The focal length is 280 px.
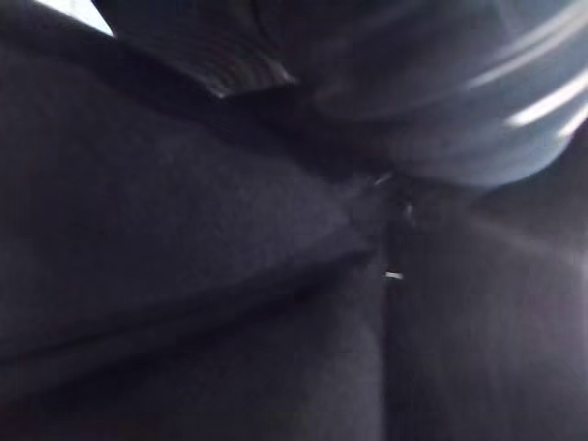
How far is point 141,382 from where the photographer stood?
0.06 m

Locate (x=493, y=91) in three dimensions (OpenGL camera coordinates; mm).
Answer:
(51, 36, -72)

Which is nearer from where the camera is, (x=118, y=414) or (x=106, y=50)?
(x=106, y=50)

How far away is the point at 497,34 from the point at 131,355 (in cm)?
7.7

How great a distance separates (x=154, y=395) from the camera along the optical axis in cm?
6.4

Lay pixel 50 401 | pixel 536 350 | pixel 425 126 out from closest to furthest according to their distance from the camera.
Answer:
pixel 50 401 → pixel 536 350 → pixel 425 126

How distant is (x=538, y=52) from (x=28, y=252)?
86 mm

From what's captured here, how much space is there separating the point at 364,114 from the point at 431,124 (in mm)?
21

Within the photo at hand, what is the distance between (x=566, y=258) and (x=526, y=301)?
0.03 meters

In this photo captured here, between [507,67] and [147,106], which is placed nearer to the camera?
[147,106]

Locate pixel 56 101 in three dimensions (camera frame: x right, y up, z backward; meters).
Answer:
(-0.035, 0.018, -0.040)

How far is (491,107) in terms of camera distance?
0.250 ft

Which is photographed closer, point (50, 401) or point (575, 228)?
point (50, 401)

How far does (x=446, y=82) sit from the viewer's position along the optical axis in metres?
0.07

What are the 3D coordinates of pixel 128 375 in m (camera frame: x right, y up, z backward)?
(-0.036, -0.030, -0.058)

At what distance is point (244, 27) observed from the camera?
2.96 inches

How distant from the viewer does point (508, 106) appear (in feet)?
0.24

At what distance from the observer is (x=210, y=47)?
83mm

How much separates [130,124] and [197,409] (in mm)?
64

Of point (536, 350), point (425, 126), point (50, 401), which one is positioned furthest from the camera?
point (425, 126)

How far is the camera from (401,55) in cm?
6.2

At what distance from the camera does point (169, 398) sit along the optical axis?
0.06 meters
